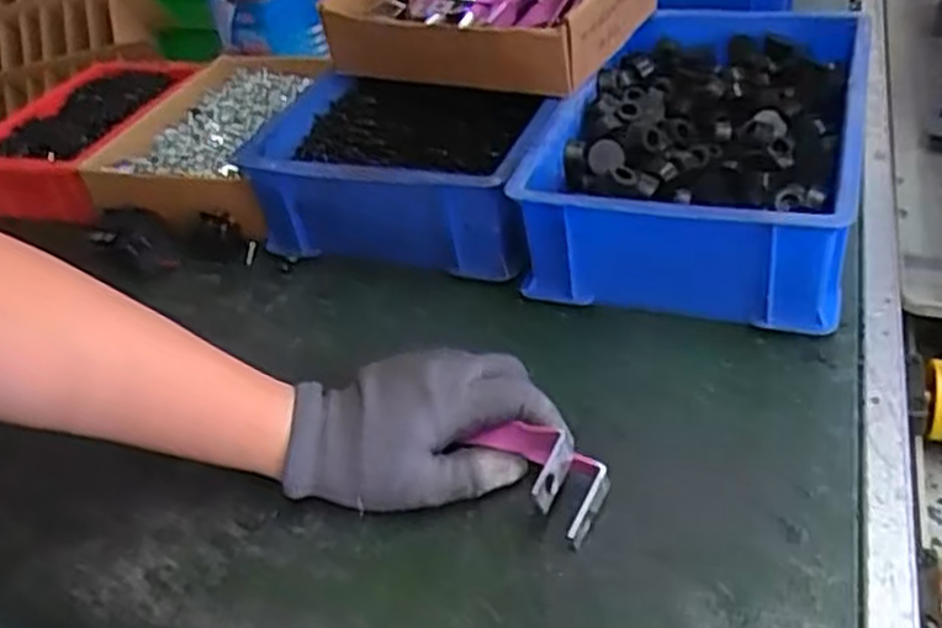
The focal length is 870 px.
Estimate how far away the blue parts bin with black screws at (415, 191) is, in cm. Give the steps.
Edge pixels: (237, 156), (505, 187)
True size ~ 19.8 cm
Apparent size = sqrt((505 - 237)**2 + (187 - 156)**2) = 270 px
Depth = focal length * true size / apparent size = 870 * 19.8 / 270 = 63.8 cm
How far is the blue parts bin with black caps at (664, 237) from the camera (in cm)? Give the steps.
Edge pixels: (505, 187), (860, 187)
True size ~ 25.1 cm
Apparent size = 860 - 505 = 355 px
Depth = focal length * true size / apparent size = 870 * 25.1 / 355 = 61.5 cm
